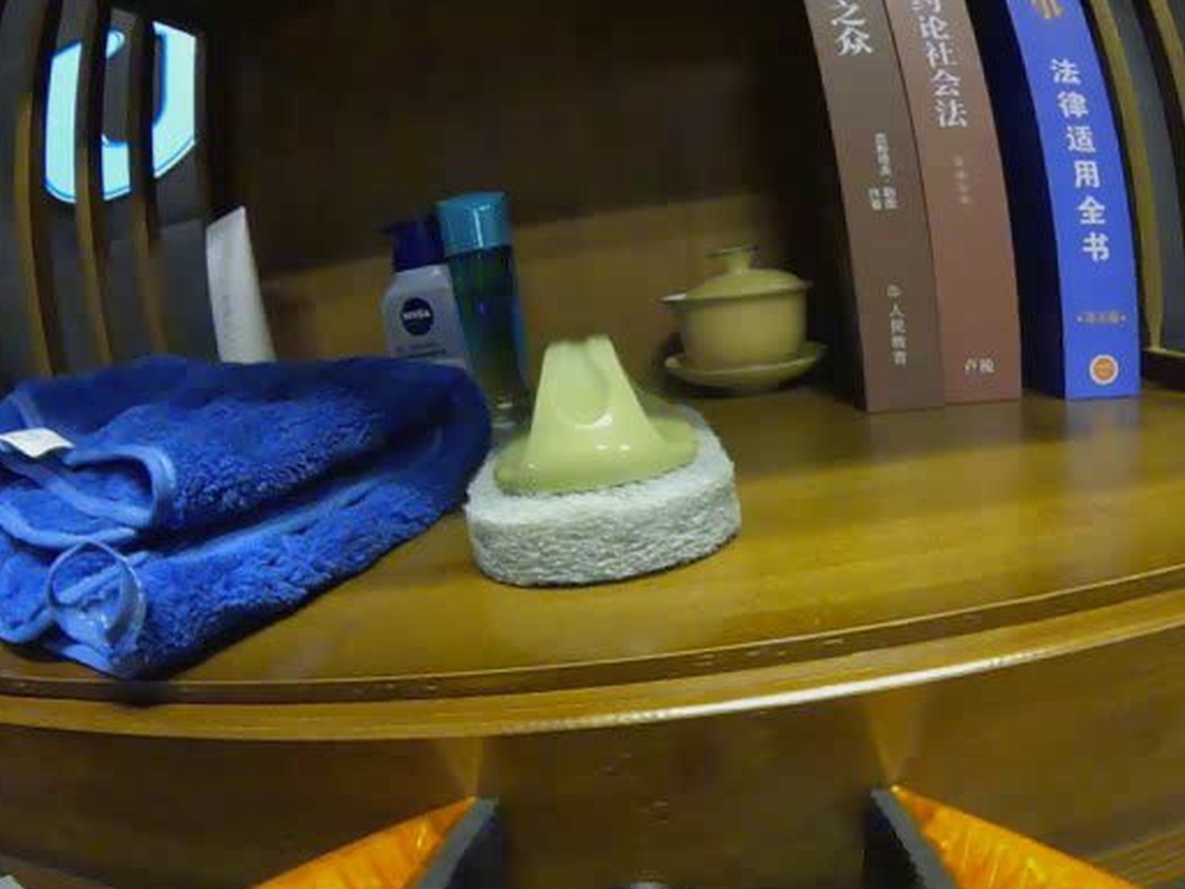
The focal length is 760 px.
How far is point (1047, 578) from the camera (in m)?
0.149
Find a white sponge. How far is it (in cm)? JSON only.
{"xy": [604, 529], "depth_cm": 17.6}
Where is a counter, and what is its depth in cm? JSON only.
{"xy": [1038, 529], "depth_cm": 17.5}
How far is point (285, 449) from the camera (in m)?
0.197
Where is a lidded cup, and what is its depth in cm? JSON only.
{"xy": [738, 315], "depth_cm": 35.8}
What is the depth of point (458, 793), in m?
0.130
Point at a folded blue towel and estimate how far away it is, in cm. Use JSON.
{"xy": [192, 502], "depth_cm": 16.6}
